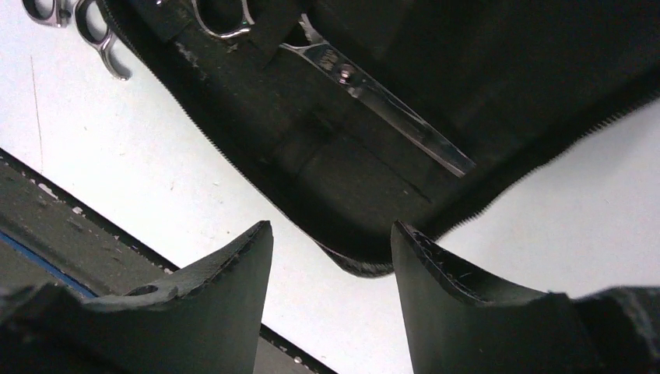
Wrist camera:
The scissors near (319, 54) sits 80 mm from the gripper's fingertips.
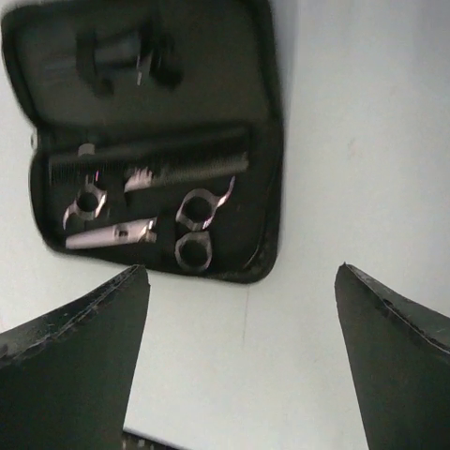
The large black rectangular zip pouch near (144, 75) sits 163 mm from the gripper's fingertips.
